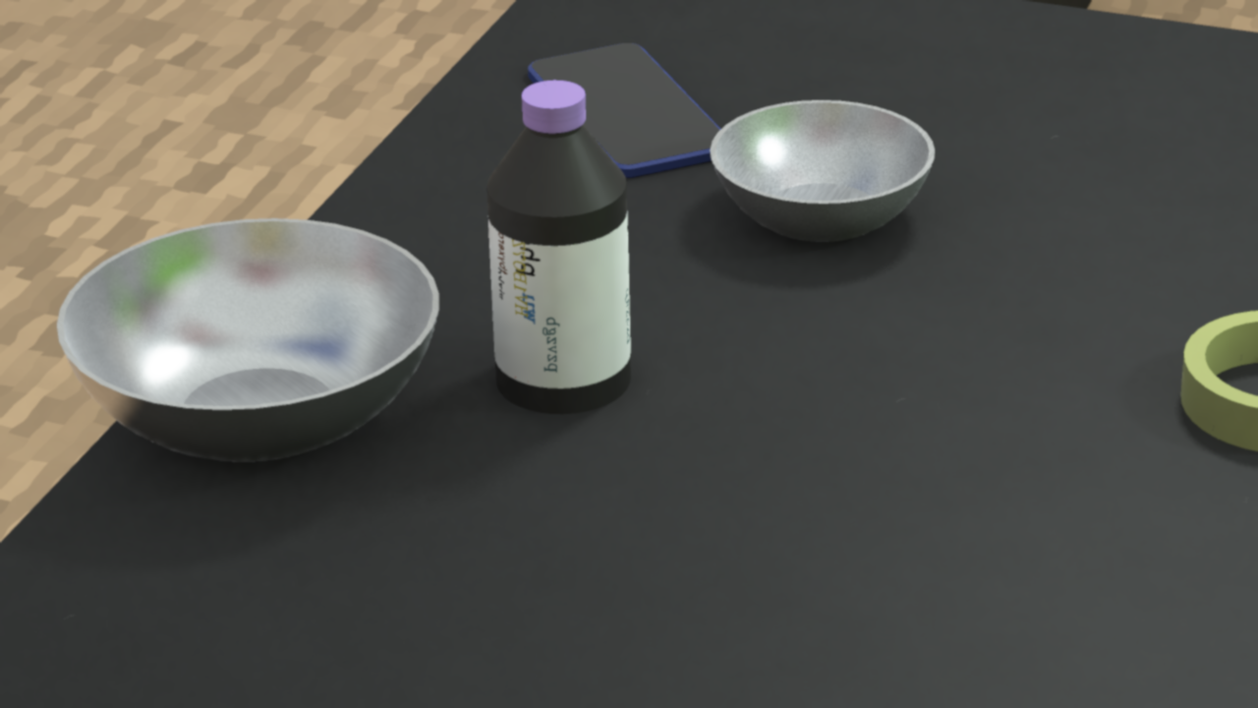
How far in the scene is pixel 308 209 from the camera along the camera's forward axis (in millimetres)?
3159

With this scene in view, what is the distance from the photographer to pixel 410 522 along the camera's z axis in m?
1.572

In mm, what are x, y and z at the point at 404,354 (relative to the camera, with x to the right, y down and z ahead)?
(-106, 0, 1587)

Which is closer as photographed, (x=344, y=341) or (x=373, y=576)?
(x=373, y=576)

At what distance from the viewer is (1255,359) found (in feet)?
5.509

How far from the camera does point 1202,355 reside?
5.383ft

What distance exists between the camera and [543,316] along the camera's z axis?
1.624m

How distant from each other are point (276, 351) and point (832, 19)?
1.625 feet

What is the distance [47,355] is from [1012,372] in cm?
144.2

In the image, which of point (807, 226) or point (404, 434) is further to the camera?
point (807, 226)

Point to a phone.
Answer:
(634, 108)

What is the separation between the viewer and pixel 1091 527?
1.557 metres

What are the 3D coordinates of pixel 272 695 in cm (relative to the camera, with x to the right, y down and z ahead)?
(-15.4, 14.8, 145.8)

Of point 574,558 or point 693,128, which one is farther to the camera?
point 693,128

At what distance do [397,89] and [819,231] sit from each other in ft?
5.421

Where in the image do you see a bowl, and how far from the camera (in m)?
(250, 335), 1.701 m

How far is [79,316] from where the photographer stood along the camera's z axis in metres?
1.644

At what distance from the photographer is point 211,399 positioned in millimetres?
1663

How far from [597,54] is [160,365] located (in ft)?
1.358
